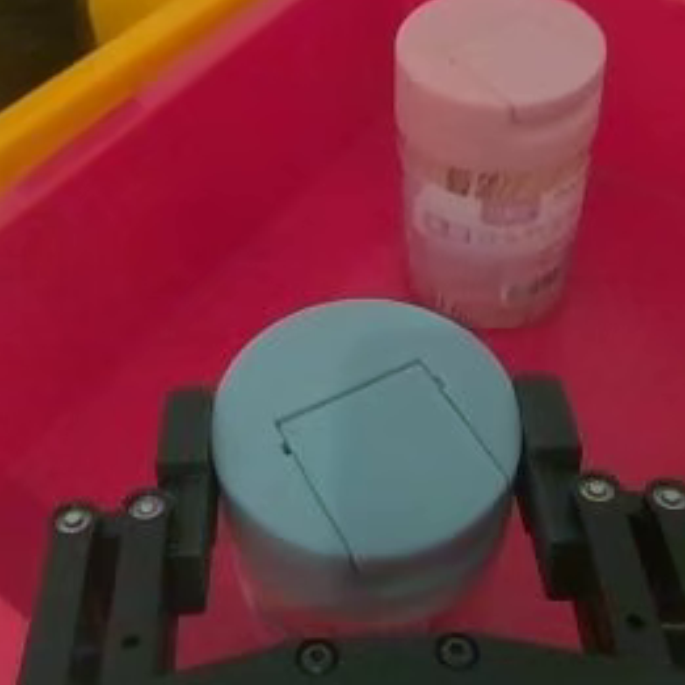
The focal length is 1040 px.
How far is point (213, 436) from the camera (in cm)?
16.4
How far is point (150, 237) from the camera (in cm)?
26.8
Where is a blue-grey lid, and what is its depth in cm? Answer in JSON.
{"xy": [366, 447], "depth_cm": 16.1}
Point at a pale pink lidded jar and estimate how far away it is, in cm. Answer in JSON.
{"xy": [497, 158], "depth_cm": 23.4}
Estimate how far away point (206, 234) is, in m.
0.289
